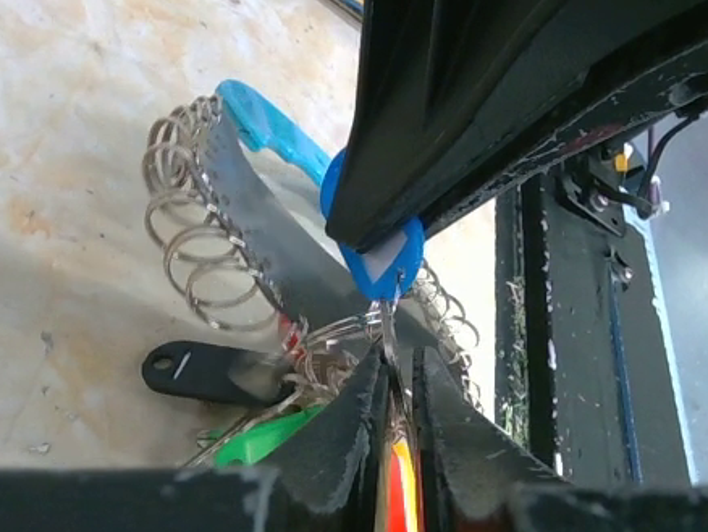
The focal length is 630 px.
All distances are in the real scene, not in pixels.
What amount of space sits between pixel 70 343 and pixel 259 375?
0.057 metres

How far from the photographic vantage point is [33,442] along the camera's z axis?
0.578 ft

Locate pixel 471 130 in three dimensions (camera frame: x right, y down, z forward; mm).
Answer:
(21, -25, 114)

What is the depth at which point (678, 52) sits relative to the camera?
0.099 m

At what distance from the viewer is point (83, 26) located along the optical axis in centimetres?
25.0

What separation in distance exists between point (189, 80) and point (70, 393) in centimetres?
14.3

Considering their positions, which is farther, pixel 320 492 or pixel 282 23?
pixel 282 23

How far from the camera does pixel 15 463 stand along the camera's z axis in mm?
172

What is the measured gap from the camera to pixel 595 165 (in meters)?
0.443

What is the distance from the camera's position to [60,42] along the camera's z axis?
0.790 ft

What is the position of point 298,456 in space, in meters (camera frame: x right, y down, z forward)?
(-0.007, 0.025, 0.084)

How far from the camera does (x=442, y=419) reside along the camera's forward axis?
0.097 metres

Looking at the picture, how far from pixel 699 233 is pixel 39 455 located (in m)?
0.549

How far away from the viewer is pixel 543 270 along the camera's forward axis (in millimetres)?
374

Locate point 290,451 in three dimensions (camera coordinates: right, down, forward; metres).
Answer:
(-0.009, 0.025, 0.086)

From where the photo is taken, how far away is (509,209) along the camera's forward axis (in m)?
0.415

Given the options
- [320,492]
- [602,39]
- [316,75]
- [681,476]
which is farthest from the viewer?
[681,476]

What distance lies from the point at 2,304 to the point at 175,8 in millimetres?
159

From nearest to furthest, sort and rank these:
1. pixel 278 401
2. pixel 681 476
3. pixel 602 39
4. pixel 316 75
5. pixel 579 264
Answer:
pixel 602 39 → pixel 278 401 → pixel 316 75 → pixel 681 476 → pixel 579 264

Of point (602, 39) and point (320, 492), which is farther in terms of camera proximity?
point (602, 39)

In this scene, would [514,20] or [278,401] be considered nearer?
[514,20]

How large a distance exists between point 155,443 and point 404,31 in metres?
0.139

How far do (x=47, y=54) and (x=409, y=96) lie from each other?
16.2 centimetres
